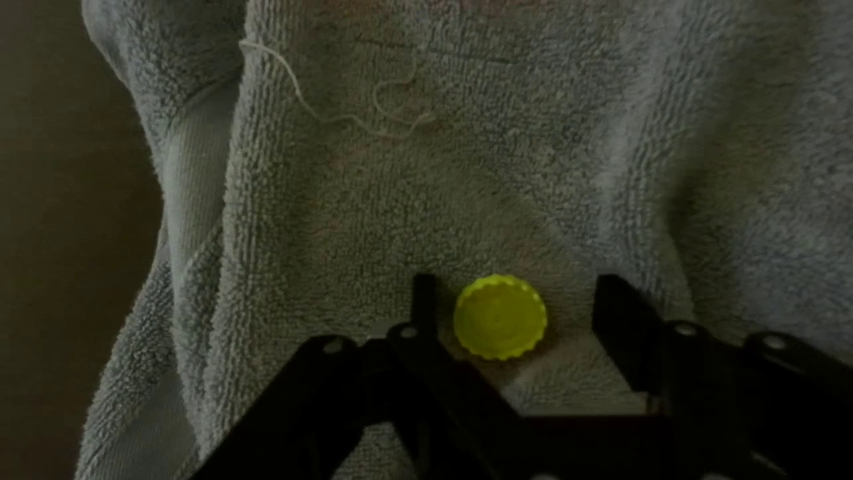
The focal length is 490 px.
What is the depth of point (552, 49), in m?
0.15
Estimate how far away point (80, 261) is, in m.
0.21
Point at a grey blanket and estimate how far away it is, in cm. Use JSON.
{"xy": [632, 152], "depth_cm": 14.3}
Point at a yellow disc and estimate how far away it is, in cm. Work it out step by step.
Position in the image: (498, 315)
Edges: (454, 313), (546, 321)
Size in pixels = sqrt((546 - 454)^2 + (321 - 313)^2) = 92 px
Real size: about 3.0 cm
Depth = focal length * real size / size in pixels = 490 * 3.0 / 92 = 16.0 cm
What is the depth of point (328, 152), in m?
0.16
